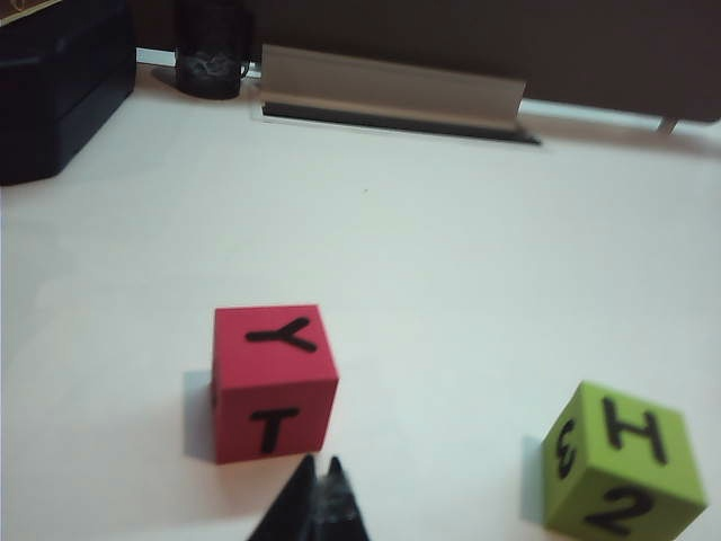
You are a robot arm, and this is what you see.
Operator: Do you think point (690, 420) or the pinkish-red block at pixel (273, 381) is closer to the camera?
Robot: the pinkish-red block at pixel (273, 381)
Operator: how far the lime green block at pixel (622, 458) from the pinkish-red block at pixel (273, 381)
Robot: 15.2 cm
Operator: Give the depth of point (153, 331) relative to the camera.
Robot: 29.2 cm
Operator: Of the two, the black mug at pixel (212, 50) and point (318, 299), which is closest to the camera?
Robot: point (318, 299)
